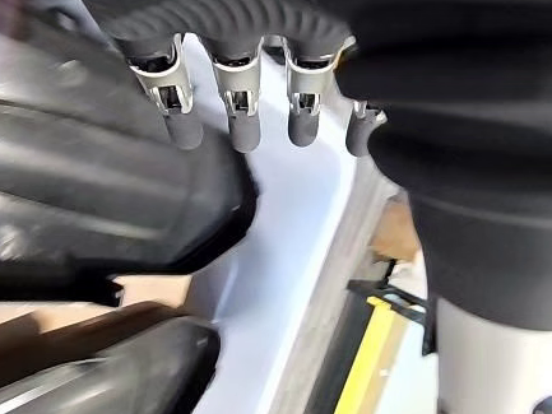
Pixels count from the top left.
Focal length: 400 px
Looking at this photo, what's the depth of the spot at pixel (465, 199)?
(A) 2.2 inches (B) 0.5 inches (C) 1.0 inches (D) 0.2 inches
A
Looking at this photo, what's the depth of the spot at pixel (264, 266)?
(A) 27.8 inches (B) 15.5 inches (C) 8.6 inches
B
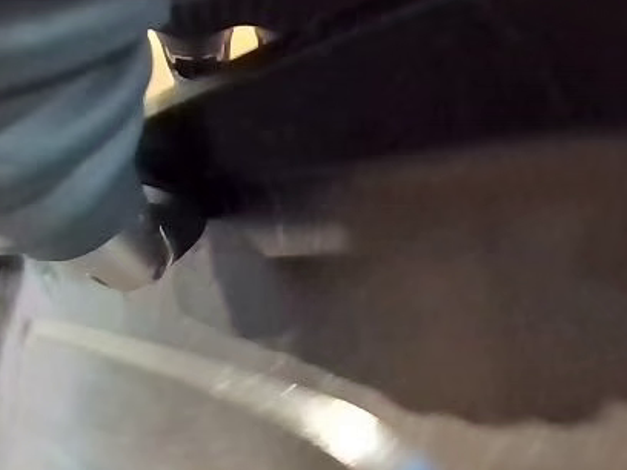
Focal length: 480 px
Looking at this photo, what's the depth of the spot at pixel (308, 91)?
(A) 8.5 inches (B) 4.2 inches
B
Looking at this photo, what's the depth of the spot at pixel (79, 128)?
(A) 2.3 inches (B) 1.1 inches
A
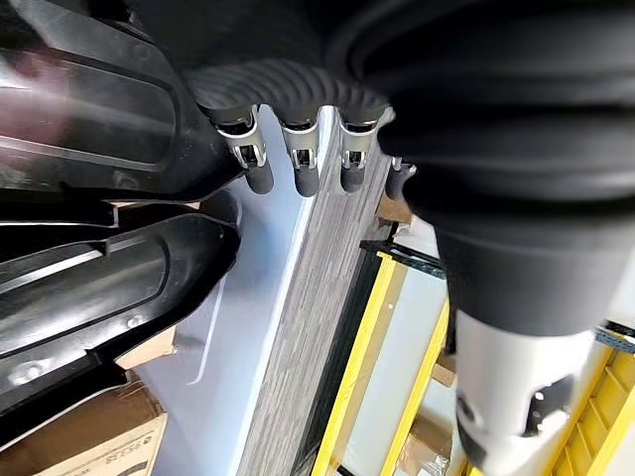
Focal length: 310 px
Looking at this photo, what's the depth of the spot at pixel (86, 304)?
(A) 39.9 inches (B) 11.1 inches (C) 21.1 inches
B
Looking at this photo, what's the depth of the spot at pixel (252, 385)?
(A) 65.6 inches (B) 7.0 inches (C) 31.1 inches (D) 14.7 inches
D
